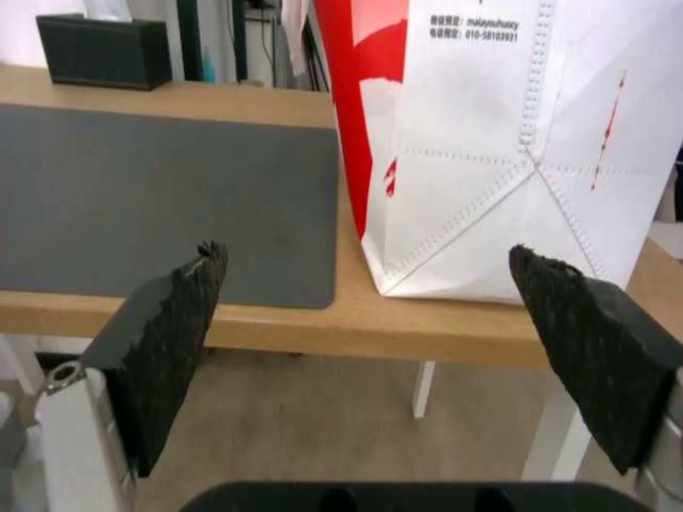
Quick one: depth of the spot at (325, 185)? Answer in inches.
about 18.6 inches

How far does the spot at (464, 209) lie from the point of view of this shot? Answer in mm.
about 270 millimeters

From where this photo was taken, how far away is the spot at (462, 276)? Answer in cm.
about 29.1 centimeters

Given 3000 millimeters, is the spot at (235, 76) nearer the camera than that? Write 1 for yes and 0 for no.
1

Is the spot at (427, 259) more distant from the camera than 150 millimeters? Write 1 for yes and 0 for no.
1

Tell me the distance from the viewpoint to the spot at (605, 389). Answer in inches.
about 3.5 inches

